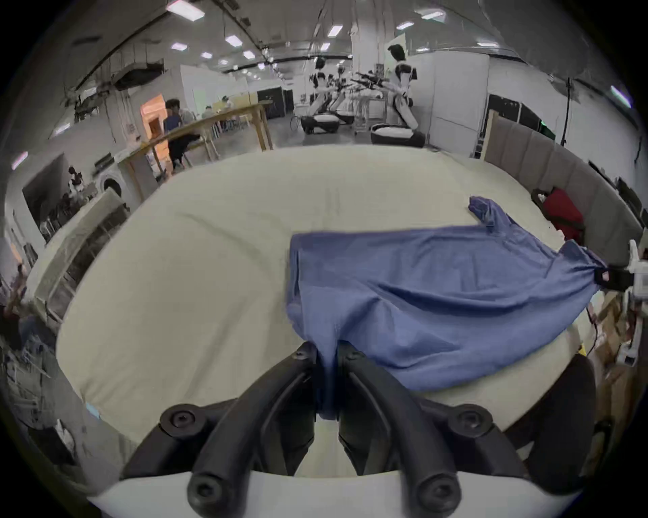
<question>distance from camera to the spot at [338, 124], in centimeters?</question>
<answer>approximately 304.1 centimeters</answer>
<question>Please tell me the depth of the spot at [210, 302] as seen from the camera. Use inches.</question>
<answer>approximately 10.6 inches</answer>
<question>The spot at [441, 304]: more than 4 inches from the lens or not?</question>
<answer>yes</answer>
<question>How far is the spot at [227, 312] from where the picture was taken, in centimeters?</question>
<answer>approximately 25.9 centimeters</answer>
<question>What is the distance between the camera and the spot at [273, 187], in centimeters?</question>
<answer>approximately 54.1 centimeters</answer>
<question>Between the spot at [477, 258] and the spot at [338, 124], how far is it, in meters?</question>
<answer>approximately 3.751 meters</answer>
